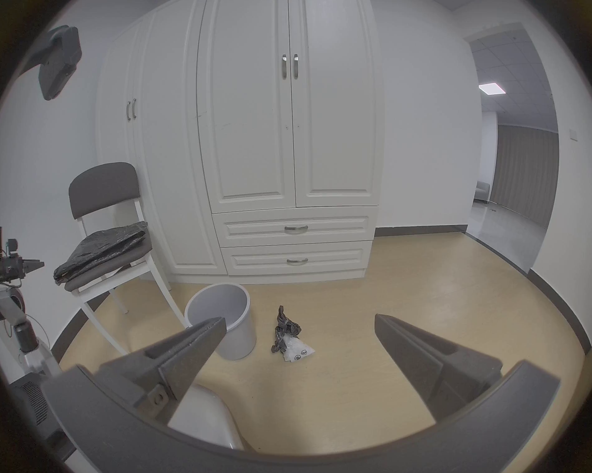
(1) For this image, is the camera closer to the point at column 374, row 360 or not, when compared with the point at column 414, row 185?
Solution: Yep.
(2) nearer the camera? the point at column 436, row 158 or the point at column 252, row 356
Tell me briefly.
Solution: Pretty sure it's the point at column 252, row 356.
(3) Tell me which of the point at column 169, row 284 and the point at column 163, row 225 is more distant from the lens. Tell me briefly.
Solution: It's the point at column 169, row 284.
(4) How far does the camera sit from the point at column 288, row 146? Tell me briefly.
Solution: 60.3 cm or so.
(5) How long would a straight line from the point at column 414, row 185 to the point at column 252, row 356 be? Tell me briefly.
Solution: 168.1 cm
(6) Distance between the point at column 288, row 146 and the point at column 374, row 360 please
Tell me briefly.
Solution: Best guess: 90.3 cm.
